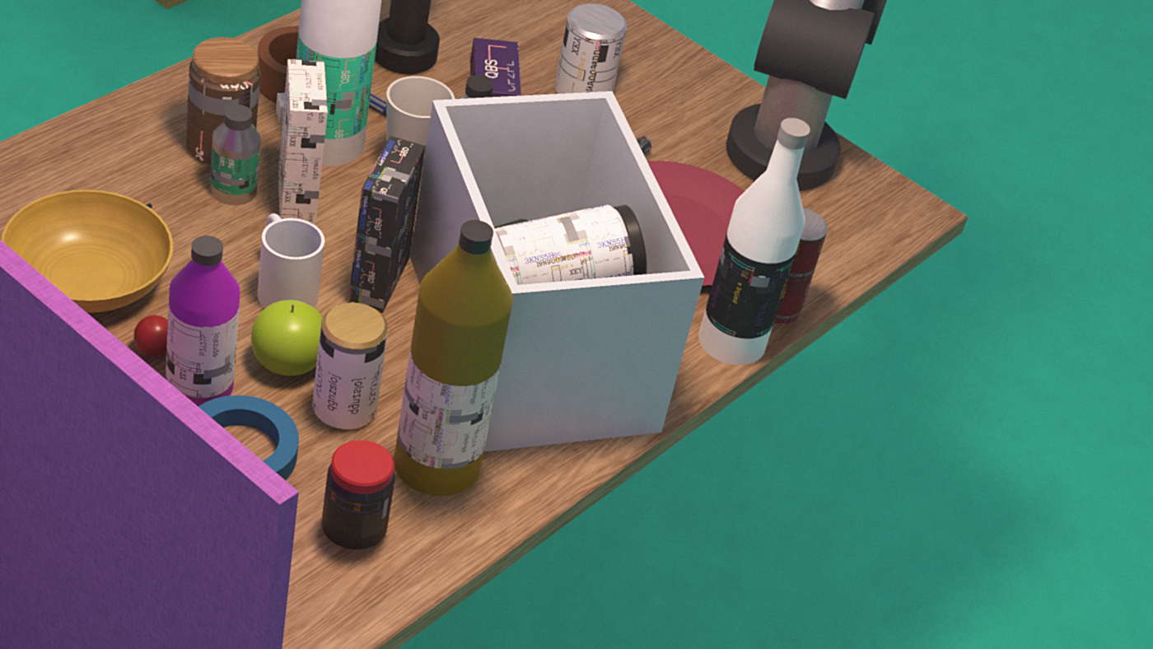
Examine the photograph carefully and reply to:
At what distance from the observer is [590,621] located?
118.92 inches

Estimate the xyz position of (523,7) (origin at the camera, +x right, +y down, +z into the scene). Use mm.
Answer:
(-70, -417, 2680)

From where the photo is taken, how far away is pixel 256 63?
2.280m

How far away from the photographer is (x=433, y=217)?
2.170 m

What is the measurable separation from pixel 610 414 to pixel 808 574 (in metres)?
1.147

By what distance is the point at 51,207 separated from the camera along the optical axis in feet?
7.174

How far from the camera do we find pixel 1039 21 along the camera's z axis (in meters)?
4.456

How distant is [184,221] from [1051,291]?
2.001m

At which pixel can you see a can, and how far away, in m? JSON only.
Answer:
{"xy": [590, 49], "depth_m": 2.477}

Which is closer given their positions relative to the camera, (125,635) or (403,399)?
(125,635)

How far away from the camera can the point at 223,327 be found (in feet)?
6.549

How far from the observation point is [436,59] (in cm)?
255.4

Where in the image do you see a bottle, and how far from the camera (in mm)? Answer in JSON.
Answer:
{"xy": [757, 256], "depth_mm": 2134}

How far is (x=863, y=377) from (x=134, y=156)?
1574 mm

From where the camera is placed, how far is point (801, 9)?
7.779 ft

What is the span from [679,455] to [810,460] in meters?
0.221

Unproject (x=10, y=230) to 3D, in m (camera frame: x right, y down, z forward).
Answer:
(-0.594, -0.099, 2.141)

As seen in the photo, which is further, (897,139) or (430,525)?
(897,139)

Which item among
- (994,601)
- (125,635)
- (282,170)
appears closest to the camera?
(125,635)
